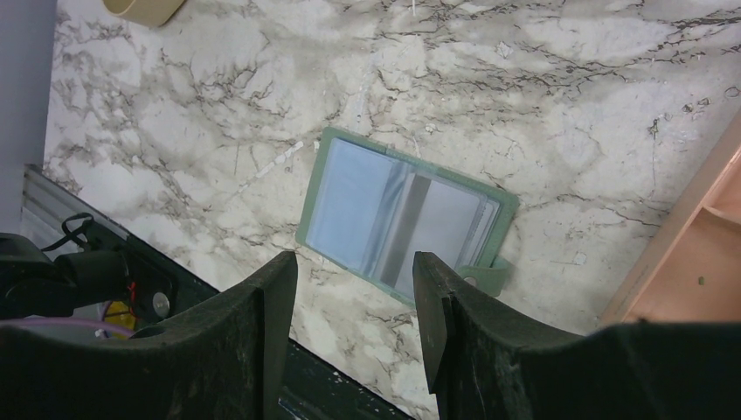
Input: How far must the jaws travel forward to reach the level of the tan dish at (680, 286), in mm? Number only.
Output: 18
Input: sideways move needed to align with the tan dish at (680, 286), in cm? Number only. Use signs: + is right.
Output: 17.8
